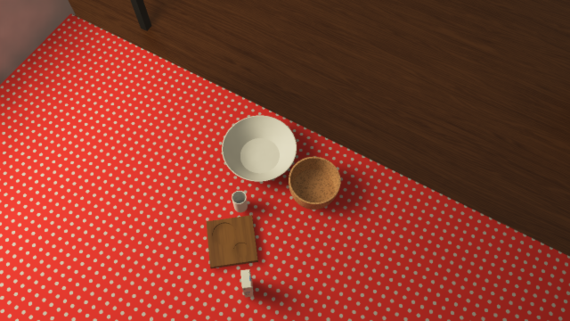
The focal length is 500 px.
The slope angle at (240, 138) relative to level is 45°.
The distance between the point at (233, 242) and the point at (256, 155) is 8.5 inches.
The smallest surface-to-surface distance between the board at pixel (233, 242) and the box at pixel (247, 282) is 1.4 inches.
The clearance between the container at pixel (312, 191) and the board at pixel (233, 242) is 3.8 inches.
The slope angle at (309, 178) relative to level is 0°.
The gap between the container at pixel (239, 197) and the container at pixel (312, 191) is 3.8 inches.
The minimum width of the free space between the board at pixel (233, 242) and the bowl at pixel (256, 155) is 2.9 inches.
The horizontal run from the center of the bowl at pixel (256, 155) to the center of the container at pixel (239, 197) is 5.2 inches.
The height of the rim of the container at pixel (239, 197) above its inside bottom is 2.0 inches.
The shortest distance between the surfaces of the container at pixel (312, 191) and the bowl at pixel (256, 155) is 0.3 inches.
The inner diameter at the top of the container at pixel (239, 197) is 1.1 inches.
